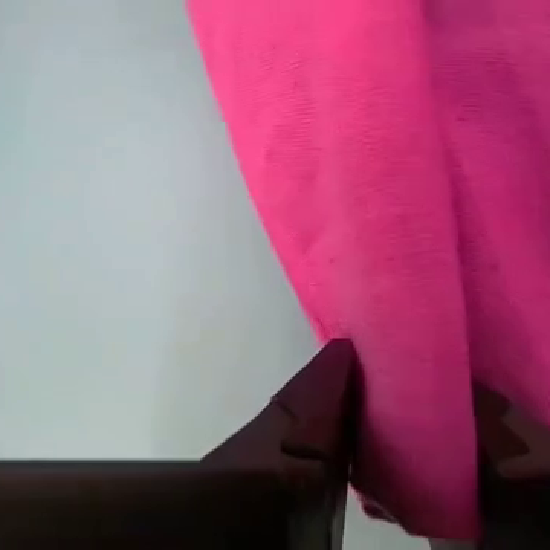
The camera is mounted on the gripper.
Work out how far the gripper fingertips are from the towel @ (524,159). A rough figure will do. Distance is 6 centimeters.
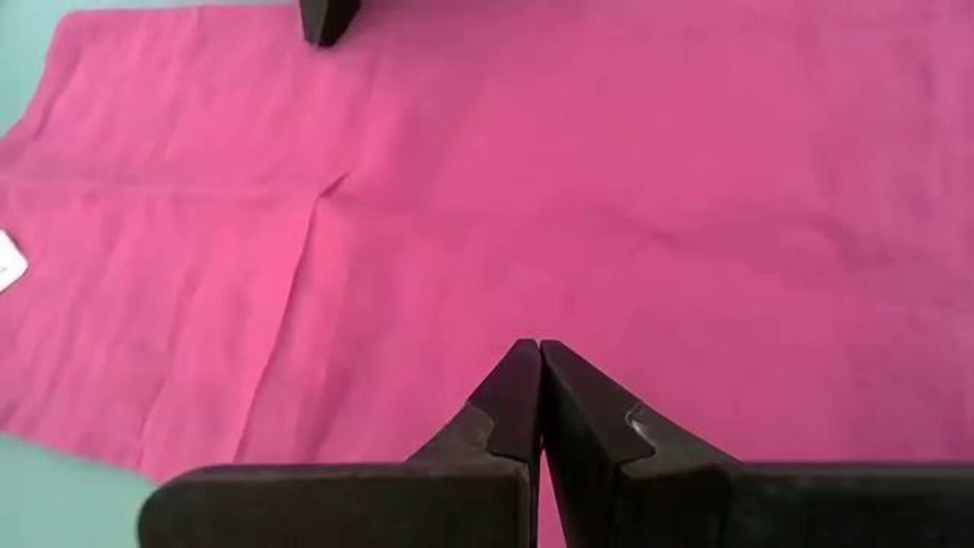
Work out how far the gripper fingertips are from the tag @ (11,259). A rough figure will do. Distance is 26 centimeters.
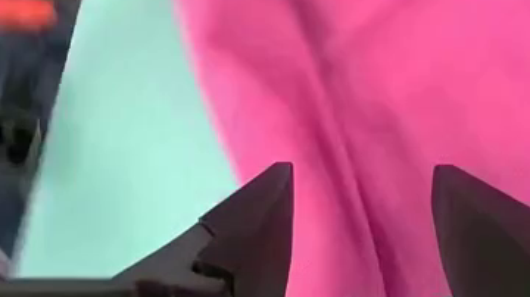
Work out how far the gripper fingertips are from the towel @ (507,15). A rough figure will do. Distance is 12 centimeters.
